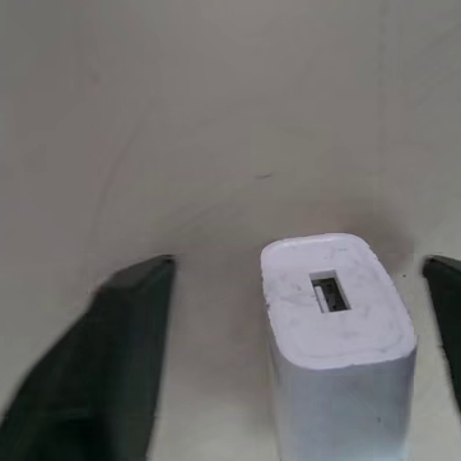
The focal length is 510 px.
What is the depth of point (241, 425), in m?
0.115
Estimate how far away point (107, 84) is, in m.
0.085
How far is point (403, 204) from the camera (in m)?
0.103
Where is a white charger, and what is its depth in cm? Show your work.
Location: (336, 375)
Edges: (274, 391), (413, 377)
Size in the image = √((413 − 274)² + (391 − 377)²) = 140 px
Physical size ≈ 2.4 cm
Distance = focal length × physical size / size in the image = 510 × 2.4 / 140 = 8.7 cm
